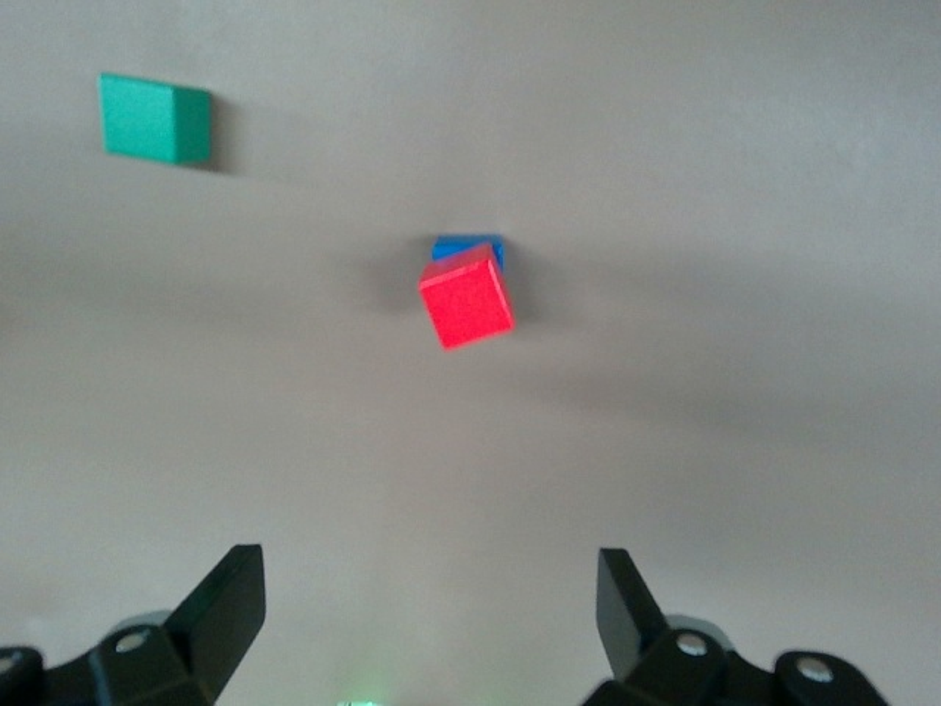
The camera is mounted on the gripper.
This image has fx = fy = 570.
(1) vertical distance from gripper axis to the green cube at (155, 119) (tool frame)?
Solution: Up: 7.4 inches
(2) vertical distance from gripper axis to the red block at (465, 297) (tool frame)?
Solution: Up: 2.9 inches
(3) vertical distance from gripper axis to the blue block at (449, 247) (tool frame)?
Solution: Up: 4.2 inches
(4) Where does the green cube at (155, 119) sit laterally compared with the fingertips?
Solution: Left: 7.6 inches
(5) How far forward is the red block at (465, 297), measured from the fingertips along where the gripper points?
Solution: 8.1 inches
